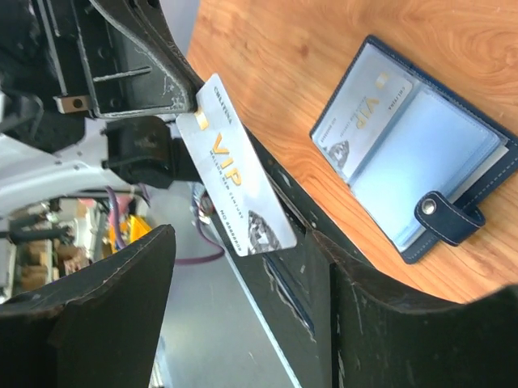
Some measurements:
Out of the card holder at (x=421, y=155) and the thin credit card at (x=223, y=155), which is closer to the end effector? -> The thin credit card
